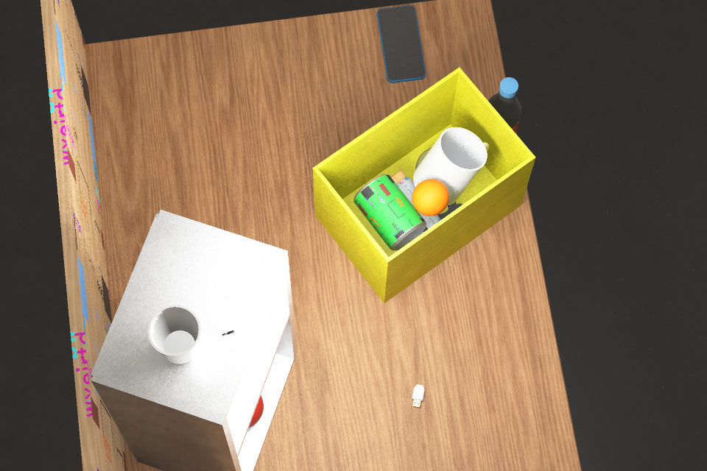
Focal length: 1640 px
How much extra distance from the camera does the phone at pixel (x=401, y=44) have compared with the cup at pixel (x=175, y=333)? (in feet) Reply in plain English.
The depth gap between the cup at pixel (x=175, y=333) and the farther phone at pixel (x=401, y=44) is 2.4 ft.

distance from camera to the can at pixel (x=389, y=212)? (in feet) Reply in plain English.
Judging by eye, the can at pixel (x=389, y=212) is 8.8 ft from the camera.

Estimate the distance that separates the mug at pixel (x=454, y=161) and the phone at pixel (x=401, y=44). (in feet) Reply in plain English.
From the mug at pixel (x=454, y=161) to the phone at pixel (x=401, y=44) it is 0.9 ft.

How far away from the viewer does the surface at (x=353, y=239) sit? (in feet) Reply in plain English.
The depth at the surface at (x=353, y=239) is 8.9 ft.

What's the range from the camera to the surface at (x=441, y=256)? (in feet) Reply in plain English.
From the lens, the surface at (x=441, y=256) is about 9.1 ft away.

Does the surface at (x=600, y=296) appear deeper in the image than the surface at (x=346, y=232)?
Yes

Which one is farther, camera-wise: the mug at pixel (x=454, y=161) or the surface at (x=391, y=0)? Reply in plain English.
Comparing the mug at pixel (x=454, y=161) with the surface at (x=391, y=0), the object at greater depth is the surface at (x=391, y=0).

Could you tell me how far apart the cup at pixel (x=175, y=333) and the can at pixel (x=389, y=212) really are? (in feet) Reply in plain English.
The actual distance between the cup at pixel (x=175, y=333) and the can at pixel (x=389, y=212) is close to 1.9 ft.

